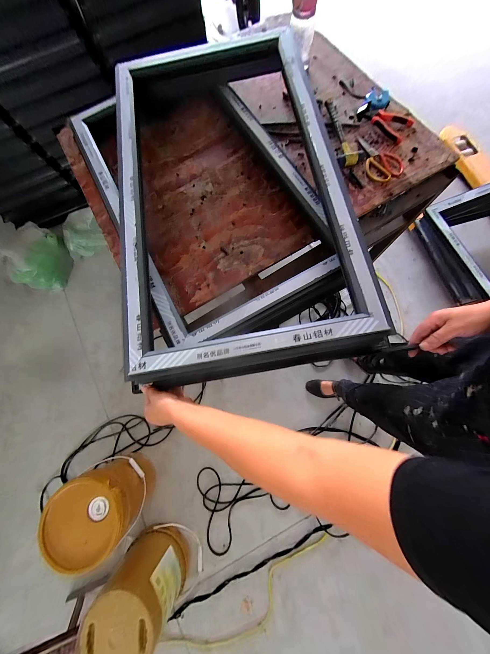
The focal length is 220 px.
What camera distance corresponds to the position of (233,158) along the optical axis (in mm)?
692

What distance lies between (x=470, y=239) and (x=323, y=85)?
4.317ft

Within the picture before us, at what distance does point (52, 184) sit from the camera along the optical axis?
135.0 centimetres

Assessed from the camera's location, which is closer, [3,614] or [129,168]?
[129,168]

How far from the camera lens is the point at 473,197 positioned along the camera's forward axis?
1060 mm

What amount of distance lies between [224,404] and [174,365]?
88.1 centimetres

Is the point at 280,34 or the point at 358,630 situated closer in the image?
the point at 280,34

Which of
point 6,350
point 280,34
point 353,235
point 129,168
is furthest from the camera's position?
point 6,350

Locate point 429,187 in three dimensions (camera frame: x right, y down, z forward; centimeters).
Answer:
(54.2, -40.8, 63.4)

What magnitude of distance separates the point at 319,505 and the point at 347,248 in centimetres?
41.2

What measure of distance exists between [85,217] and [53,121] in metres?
0.447

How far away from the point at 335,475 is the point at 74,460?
1530mm

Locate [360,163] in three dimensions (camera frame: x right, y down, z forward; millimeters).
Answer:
(347, -491, 648)

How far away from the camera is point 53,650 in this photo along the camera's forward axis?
2.710 ft

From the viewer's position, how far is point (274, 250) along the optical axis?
1.982ft

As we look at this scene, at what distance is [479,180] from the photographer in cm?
144.7

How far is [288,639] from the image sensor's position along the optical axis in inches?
40.36

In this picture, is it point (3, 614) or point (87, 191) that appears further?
point (3, 614)

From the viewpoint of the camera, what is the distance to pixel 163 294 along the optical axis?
512 millimetres

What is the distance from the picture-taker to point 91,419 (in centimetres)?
127.9

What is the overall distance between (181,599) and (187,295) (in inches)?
57.05

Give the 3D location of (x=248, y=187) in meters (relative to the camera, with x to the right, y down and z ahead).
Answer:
(0.012, -0.430, 0.665)

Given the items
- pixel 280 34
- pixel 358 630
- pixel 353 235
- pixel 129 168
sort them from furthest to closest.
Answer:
pixel 358 630 > pixel 280 34 > pixel 129 168 > pixel 353 235
